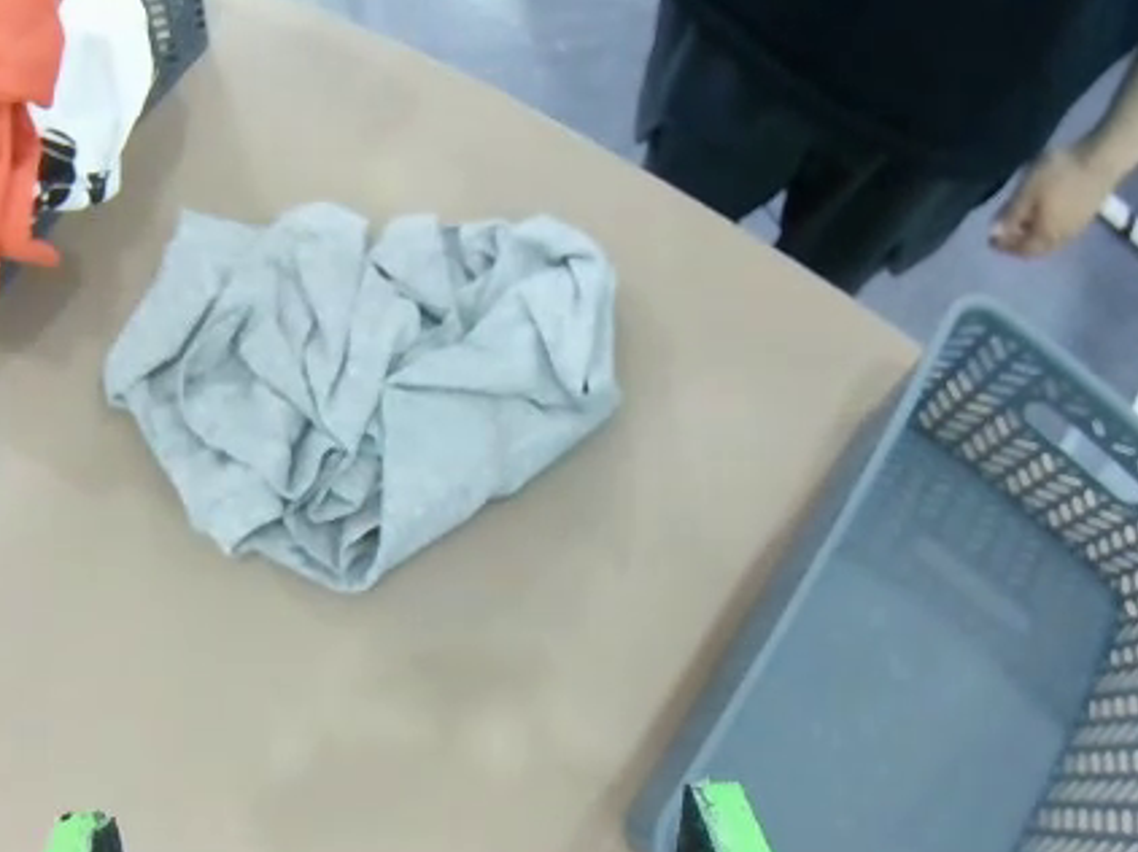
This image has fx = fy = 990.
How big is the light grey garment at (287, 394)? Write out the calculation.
True size ≈ 26.9 cm
Edge pixels: (102, 383), (614, 415)
Size in the image = sqrt((614 - 102)^2 + (415 - 383)^2) = 513 px
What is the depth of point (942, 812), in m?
0.469
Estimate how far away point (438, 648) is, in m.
0.488
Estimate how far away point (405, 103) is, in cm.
55.3
